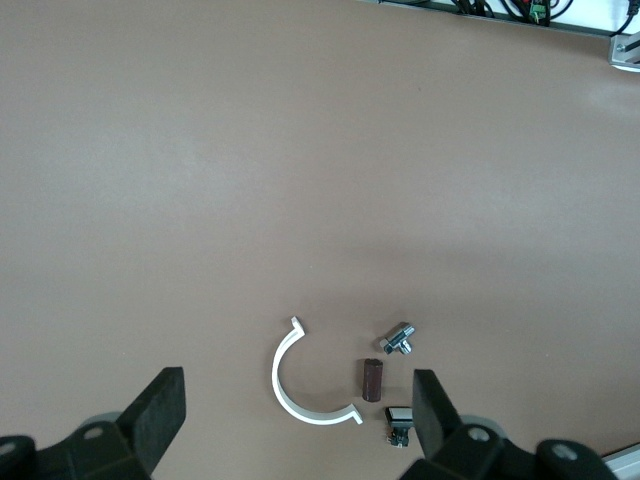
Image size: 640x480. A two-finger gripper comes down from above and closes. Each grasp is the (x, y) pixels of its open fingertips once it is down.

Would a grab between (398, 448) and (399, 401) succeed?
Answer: Yes

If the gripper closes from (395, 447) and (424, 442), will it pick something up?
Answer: No

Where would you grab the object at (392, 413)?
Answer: [[382, 426], [411, 423]]

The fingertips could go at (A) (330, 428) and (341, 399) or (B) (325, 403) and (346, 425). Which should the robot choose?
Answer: B

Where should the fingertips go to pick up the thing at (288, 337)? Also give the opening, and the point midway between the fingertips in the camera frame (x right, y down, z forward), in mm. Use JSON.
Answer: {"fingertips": [[275, 401], [292, 390]], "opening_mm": 30, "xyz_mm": [-62, 240, 611]}

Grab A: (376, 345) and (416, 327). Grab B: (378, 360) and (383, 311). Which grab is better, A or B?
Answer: A

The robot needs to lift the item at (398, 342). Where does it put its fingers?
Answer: [[390, 326], [409, 355]]

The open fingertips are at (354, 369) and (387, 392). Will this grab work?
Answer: Yes

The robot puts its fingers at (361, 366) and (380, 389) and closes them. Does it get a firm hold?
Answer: No

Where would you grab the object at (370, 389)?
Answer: [[356, 377], [385, 379]]

